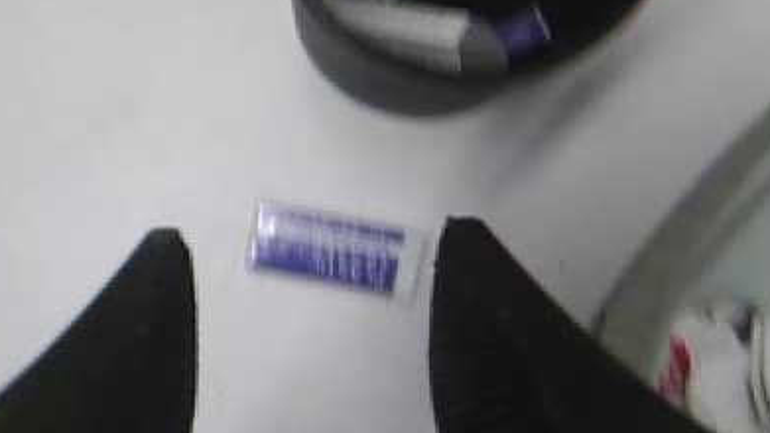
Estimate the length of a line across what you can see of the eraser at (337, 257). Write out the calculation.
Real size ≈ 2.1 cm
Edge pixels: (332, 286), (346, 215)
Size in the image = √((346 − 332)² + (286 − 215)²) = 72 px
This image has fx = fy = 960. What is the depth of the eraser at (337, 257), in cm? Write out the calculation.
Distance = focal length × real size ÷ size in the image = 960 × 2.1 ÷ 72 = 28.0 cm
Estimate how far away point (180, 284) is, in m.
0.103
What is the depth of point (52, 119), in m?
0.284
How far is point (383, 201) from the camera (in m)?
0.281
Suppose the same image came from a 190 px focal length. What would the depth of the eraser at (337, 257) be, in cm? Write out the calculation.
Distance = focal length × real size ÷ size in the image = 190 × 2.1 ÷ 72 = 5.5 cm
